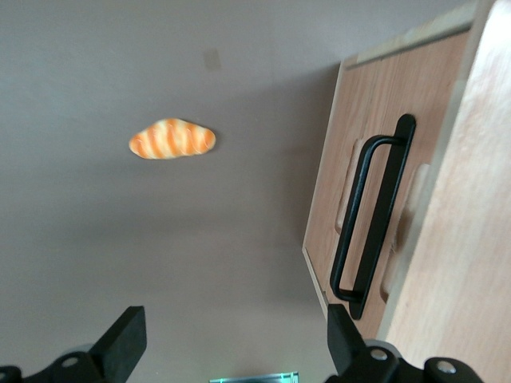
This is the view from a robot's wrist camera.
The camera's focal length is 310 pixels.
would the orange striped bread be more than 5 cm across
yes
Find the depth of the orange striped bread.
48.7 cm
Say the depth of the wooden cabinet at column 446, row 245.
22.7 cm
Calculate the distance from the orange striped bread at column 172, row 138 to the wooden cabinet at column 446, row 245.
39.8 cm
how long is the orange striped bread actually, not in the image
13.4 cm
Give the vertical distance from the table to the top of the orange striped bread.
3.7 cm
